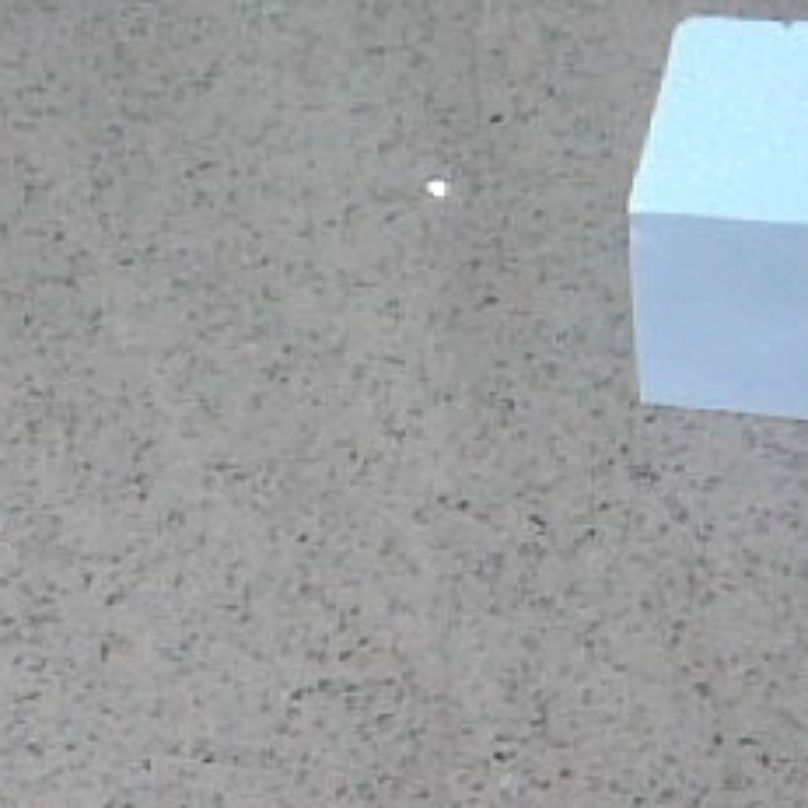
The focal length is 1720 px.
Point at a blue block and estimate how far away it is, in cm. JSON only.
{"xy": [799, 138], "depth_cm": 34.9}
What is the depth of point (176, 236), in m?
0.445
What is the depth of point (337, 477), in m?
0.392
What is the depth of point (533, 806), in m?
0.338
